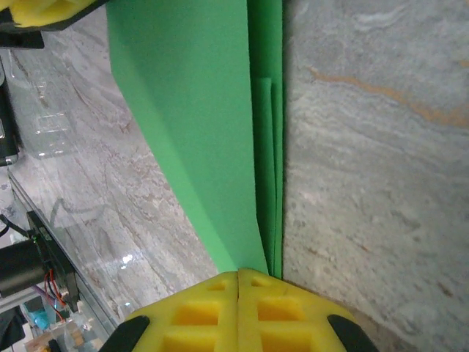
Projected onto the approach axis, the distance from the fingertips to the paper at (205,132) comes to 18 millimeters.
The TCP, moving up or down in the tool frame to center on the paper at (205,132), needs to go 46 millimeters up.
